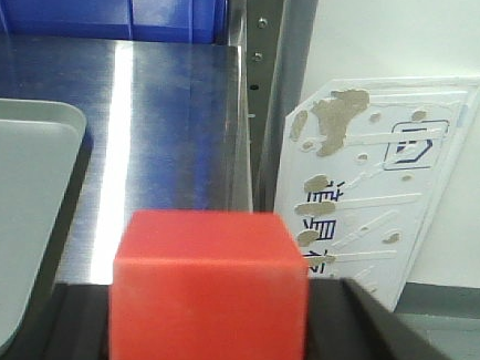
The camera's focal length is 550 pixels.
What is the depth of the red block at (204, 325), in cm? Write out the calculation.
Actual span: about 3.2 cm
Endpoints: (110, 322), (304, 330)
Span in the image = sqrt((304 - 110)^2 + (330 - 322)^2) = 194 px
Depth = focal length * actual span / span in the image = 550 * 3.2 / 194 = 9.1 cm
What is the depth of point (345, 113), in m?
0.86
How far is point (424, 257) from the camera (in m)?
1.13
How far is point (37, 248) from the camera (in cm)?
35.0
